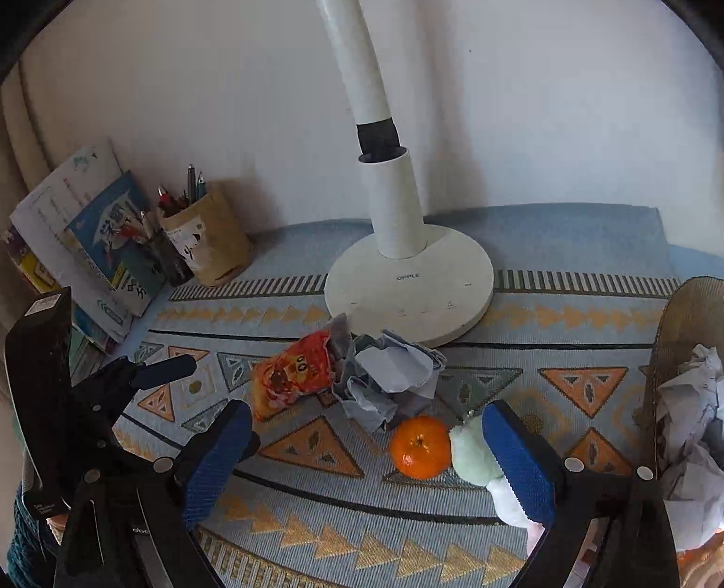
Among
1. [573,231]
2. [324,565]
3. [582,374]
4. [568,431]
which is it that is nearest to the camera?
[324,565]

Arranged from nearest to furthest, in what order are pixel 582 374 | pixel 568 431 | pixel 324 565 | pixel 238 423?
pixel 238 423
pixel 324 565
pixel 568 431
pixel 582 374

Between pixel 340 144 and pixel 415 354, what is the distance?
0.239 m

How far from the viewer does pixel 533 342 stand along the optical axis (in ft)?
0.640

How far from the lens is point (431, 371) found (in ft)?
0.476

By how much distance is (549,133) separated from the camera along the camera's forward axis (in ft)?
0.691

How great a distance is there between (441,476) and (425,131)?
0.294 meters

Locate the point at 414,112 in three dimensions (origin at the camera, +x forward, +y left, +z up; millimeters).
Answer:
(240, -50, 178)

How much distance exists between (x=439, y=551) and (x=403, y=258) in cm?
24.1

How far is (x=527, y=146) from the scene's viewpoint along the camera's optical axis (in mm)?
230

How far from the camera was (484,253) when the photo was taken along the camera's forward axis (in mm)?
252

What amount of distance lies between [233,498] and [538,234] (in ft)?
1.223

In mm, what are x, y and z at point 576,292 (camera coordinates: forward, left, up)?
(213, -196, 6)

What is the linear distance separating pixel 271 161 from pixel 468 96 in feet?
0.755

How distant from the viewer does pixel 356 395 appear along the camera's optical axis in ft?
0.486

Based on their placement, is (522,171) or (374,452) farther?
(522,171)

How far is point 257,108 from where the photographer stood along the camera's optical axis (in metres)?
0.261

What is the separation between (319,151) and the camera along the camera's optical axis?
294 mm

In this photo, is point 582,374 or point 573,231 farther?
point 573,231

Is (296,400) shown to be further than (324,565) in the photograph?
Yes

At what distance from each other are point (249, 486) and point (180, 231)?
0.937ft

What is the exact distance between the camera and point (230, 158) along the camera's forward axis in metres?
0.315

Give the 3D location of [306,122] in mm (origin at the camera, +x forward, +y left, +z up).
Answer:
(269, 59, 185)
